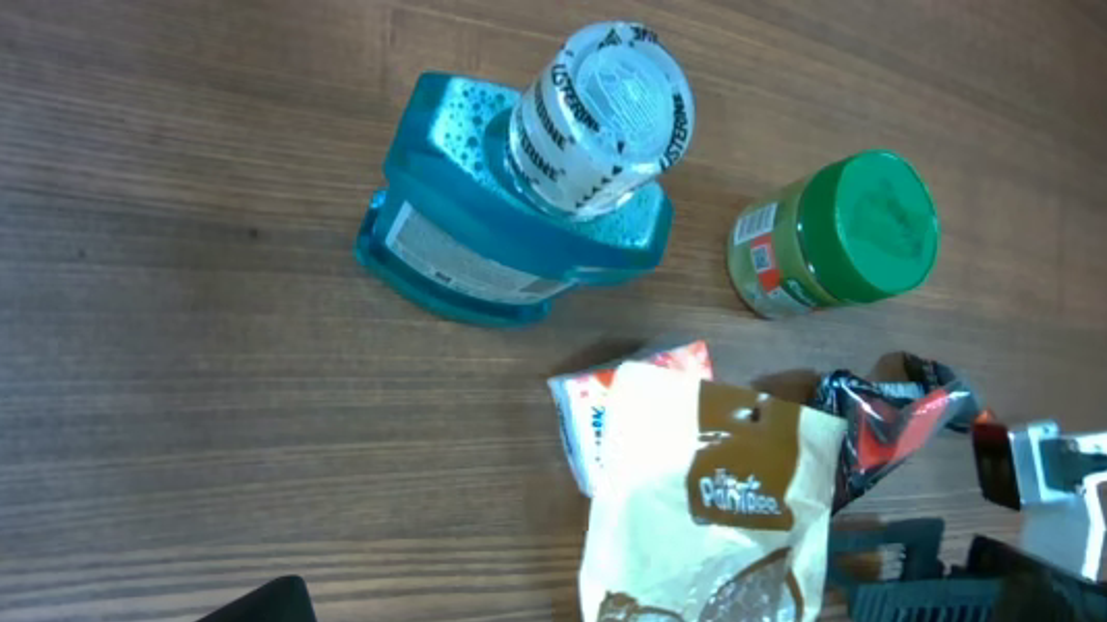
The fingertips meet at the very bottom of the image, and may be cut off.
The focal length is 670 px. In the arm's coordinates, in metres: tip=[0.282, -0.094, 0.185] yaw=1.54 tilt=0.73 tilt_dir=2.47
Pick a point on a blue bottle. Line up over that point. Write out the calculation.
Blue bottle: pixel (519, 216)
Spot straight below the gripper: (418, 502)
Error right in the image ~ -0.001 m
Error up in the image ~ 0.078 m
Image right, in the arm's axes = (cos(yaw), sin(yaw)) = (cos(1.54), sin(1.54)) = (0.031, 1.000)
Image up, in the arm's axes = (-sin(yaw), cos(yaw)) = (-1.000, 0.031)
Move = error right * image right + error up * image up = -0.001 * (0.031, 1.000) + 0.078 * (-1.000, 0.031) = (-0.078, 0.001) m
Goal = tip + move = (0.282, -0.094) + (-0.078, 0.001) = (0.204, -0.093) m
Length of the move = sqrt((-0.078)**2 + 0.001**2) = 0.078 m
Lined up to begin with (within 0.02 m)? 0.078 >= 0.02, so no
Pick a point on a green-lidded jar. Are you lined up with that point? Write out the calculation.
Green-lidded jar: pixel (832, 245)
Spot straight below the gripper: (418, 502)
Error right in the image ~ 0.153 m
Error up in the image ~ 0.111 m
Image right, in the arm's axes = (cos(yaw), sin(yaw)) = (cos(1.54), sin(1.54)) = (0.031, 1.000)
Image up, in the arm's axes = (-sin(yaw), cos(yaw)) = (-1.000, 0.031)
Move = error right * image right + error up * image up = 0.153 * (0.031, 1.000) + 0.111 * (-1.000, 0.031) = (-0.106, 0.156) m
Goal = tip + move = (0.282, -0.094) + (-0.106, 0.156) = (0.176, 0.062) m
Length of the move = sqrt((-0.106)**2 + 0.156**2) = 0.189 m
Lined up (within 0.02 m)? 0.189 >= 0.02, so no
